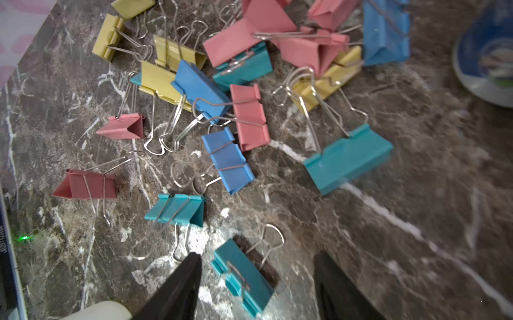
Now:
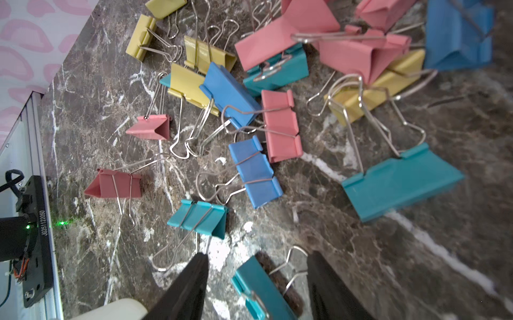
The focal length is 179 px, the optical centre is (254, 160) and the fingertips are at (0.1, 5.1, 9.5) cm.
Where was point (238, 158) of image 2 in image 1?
[212, 148]
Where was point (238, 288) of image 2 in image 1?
[218, 271]
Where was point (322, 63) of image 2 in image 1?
[283, 59]
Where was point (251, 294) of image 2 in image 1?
[230, 272]
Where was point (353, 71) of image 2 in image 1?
[306, 65]
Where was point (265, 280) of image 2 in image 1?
[243, 259]
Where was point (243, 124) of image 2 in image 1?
[215, 116]
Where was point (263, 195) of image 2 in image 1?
[236, 181]
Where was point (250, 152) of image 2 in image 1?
[223, 142]
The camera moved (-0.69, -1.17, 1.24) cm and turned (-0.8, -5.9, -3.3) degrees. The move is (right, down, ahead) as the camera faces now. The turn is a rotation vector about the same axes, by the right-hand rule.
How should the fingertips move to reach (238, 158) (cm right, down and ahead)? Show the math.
Match in image 1: (212, 148)
Lens distortion: small
Corrected for the turn = (212, 148) rotated by (0.8, 5.9, 3.3) degrees = (232, 144)
Disparity in y = 144 − 158 = -14 px
Pixels from centre = 144 − 160 = -16 px
Depth = (focal length × move down − pixels from centre × move ahead) / disparity = (179 × (-1.17) − (-16) × 1.24) / (-14) = (-209.43 − (-19.84)) / (-14) = -189.59 / (-14) = 13.5 cm
Right of the camera = (x − centre x) × depth / focal length = (238 − 254) × 13.5 / 179 = -1.2 cm
Down from the camera = (y − centre y) × depth / focal length = (158 − 160) × 13.5 / 179 = -0.2 cm
From the fingertips = (right, down, depth) − fingertips = (-1.2, -0.2, 13.5) − (0.1, 5.1, 9.5) = (-1.3, -5.3, 4.0) cm
Between the fingers? no
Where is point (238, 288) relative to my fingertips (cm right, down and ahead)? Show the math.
Match in image 1: (218, 271)
Lens distortion: small
Corrected for the turn = (218, 271) rotated by (0.8, 5.9, 3.3) degrees = (231, 264)
Disparity in y = 264 − 288 = -24 px
Pixels from centre = 264 − 160 = 104 px
Depth = (focal length × move down − pixels from centre × move ahead) / disparity = (179 × (-1.17) − 104 × 1.24) / (-24) = (-209.43 − 128.96) / (-24) = -338.39 / (-24) = 14.1 cm
Right of the camera ≈ -1.3 cm
Down from the camera ≈ 9.4 cm
From the fingertips = (right, down, depth) − fingertips = (-1.3, 9.4, 14.1) − (0.1, 5.1, 9.5) = (-1.4, 4.3, 4.6) cm
Between the fingers? no
